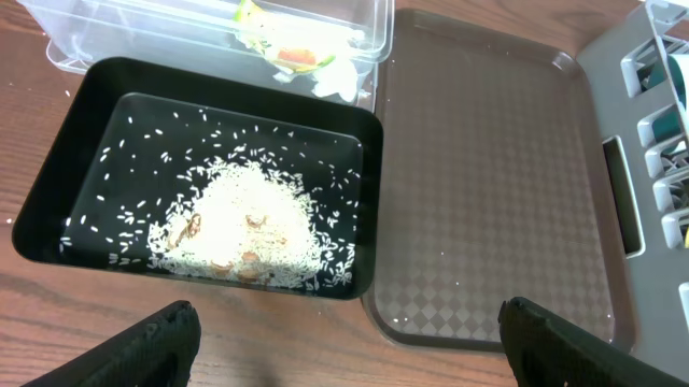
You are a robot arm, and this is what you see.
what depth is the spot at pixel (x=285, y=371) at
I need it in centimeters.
29.1 centimeters
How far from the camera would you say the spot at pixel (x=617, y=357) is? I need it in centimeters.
6.1 centimeters
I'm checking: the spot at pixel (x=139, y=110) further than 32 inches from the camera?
No
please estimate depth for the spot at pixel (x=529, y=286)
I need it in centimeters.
36.4 centimeters
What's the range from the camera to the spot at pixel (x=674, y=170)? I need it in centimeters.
36.5 centimeters
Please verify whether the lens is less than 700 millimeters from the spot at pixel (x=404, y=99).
Yes
